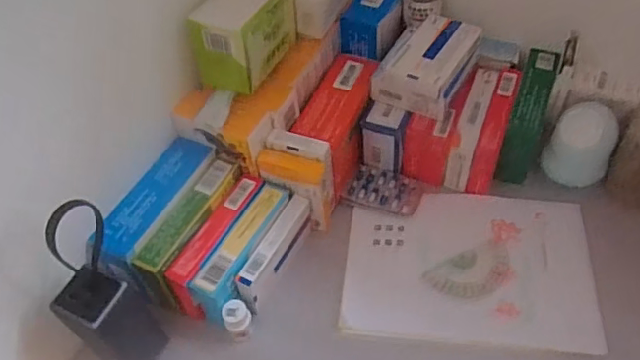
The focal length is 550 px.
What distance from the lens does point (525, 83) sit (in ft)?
2.07

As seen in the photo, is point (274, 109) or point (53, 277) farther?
point (274, 109)

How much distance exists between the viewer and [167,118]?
568 mm

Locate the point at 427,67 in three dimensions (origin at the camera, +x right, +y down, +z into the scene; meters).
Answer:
(0.116, -0.121, 0.587)

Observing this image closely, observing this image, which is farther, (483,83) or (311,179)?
(483,83)

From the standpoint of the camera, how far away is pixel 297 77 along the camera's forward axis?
1.952 feet

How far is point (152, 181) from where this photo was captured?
0.56 meters

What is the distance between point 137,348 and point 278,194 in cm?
21.1

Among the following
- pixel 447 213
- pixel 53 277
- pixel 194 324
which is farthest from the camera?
pixel 447 213

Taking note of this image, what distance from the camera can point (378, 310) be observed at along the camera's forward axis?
1.853 ft

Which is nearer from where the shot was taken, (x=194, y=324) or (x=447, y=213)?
(x=194, y=324)

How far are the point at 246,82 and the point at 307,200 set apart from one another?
5.41 inches

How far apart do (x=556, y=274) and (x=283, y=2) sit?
15.70 inches

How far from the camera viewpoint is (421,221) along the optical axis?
0.62 meters

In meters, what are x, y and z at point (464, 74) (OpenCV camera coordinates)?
(0.161, -0.118, 0.612)

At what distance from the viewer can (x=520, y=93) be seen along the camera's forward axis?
0.62 m

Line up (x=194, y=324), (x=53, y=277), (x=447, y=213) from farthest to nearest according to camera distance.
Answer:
(x=447, y=213), (x=194, y=324), (x=53, y=277)

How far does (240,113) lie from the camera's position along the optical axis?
558 mm

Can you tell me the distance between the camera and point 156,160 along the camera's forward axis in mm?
567

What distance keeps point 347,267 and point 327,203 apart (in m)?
0.07

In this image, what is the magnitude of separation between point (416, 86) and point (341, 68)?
103 mm

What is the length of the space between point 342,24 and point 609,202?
0.37m

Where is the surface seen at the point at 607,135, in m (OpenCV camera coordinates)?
(0.295, -0.046, 0.562)
